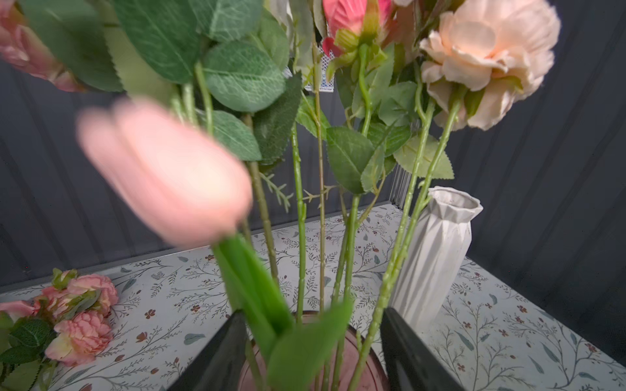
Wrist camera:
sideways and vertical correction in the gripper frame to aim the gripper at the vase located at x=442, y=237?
18.4 centimetres to the right, 9.8 centimetres down
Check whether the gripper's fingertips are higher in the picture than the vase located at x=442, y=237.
no
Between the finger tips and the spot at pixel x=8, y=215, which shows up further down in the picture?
the finger tips
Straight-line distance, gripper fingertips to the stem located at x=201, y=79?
11.4 centimetres
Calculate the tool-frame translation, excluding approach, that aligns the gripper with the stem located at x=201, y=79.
5.1 centimetres to the left, 8.7 centimetres up
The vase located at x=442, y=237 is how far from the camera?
30.8 centimetres
